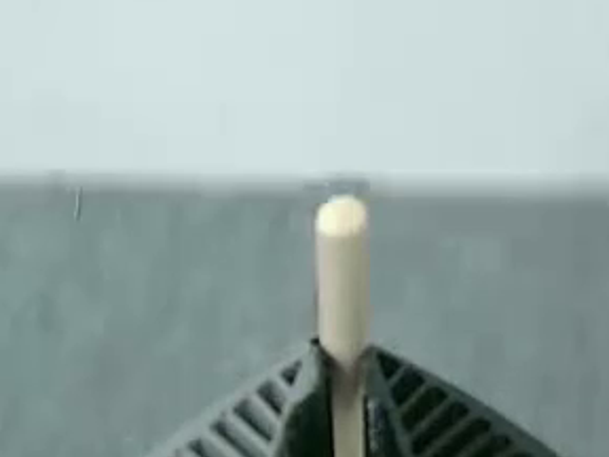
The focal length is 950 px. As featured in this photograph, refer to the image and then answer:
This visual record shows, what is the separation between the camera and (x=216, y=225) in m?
0.526

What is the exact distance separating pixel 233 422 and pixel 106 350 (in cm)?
37.5

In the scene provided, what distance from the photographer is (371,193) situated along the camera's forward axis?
1.746 ft

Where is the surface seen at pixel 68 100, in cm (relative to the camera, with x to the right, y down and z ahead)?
(-13.6, -7.5, 58.0)

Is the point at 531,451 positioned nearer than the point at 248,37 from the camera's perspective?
Yes

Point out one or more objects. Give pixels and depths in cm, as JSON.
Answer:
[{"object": "held chopstick", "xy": [341, 269], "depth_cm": 11.7}]

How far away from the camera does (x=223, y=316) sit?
47.8 centimetres

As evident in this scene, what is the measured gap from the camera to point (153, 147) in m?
0.587

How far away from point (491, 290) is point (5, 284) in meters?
0.247

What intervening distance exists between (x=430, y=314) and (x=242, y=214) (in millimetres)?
124

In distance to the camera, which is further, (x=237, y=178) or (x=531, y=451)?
(x=237, y=178)

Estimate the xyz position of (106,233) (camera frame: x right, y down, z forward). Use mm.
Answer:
(-105, 3, 531)

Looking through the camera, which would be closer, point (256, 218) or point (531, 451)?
point (531, 451)

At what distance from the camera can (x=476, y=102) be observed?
1.690ft

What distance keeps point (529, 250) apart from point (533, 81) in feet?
0.300

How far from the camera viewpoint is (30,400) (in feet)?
1.486

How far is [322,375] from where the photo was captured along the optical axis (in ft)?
0.395

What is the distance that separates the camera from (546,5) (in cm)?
46.6
